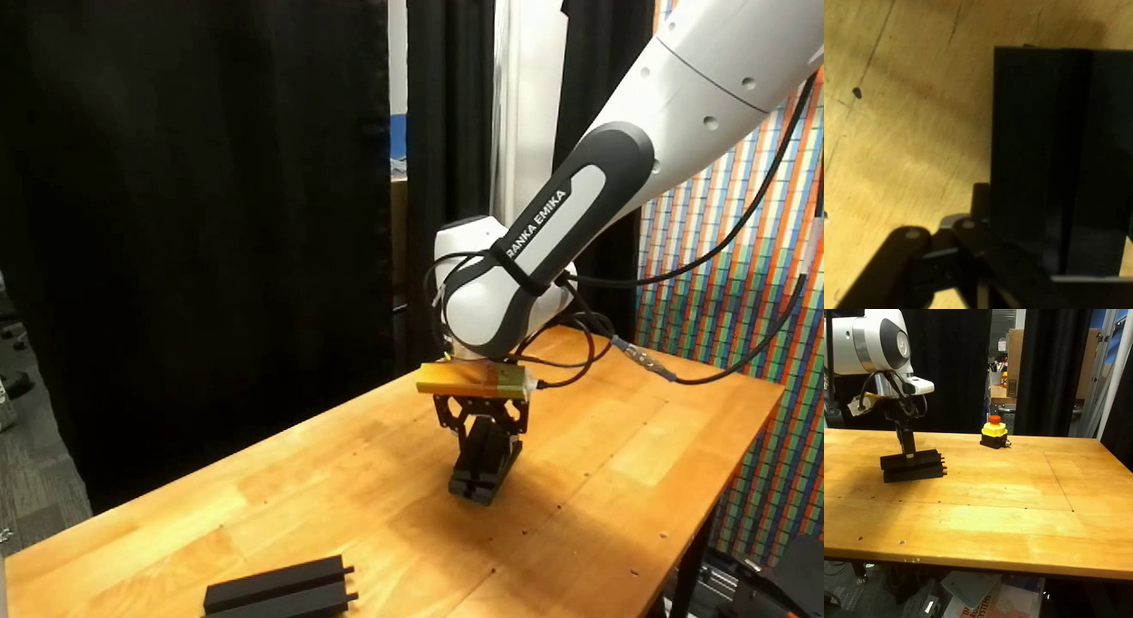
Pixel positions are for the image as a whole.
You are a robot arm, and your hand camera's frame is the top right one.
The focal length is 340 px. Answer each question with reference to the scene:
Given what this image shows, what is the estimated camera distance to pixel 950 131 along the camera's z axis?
0.670 feet

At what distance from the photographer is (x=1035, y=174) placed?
0.144 meters

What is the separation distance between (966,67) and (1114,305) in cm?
14.1

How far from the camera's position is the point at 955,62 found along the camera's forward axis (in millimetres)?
190

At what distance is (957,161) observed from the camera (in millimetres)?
210

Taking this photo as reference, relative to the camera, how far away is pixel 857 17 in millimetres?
189

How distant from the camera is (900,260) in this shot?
0.335 feet

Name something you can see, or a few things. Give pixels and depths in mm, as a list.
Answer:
- grooved black block (1068, 157): 152 mm

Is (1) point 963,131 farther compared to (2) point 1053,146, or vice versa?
(1) point 963,131

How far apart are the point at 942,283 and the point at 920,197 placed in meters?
0.108

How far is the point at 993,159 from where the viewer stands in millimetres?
144

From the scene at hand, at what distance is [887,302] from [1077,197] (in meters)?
0.092

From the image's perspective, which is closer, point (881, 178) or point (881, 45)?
point (881, 45)

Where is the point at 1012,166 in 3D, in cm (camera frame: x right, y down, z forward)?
(1.4, 0.5, 14.4)

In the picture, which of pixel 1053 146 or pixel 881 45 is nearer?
pixel 1053 146

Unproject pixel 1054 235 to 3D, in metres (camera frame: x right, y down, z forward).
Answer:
(0.036, 0.039, 0.163)

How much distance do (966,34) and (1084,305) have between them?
0.477 ft

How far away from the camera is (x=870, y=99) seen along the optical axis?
0.204m
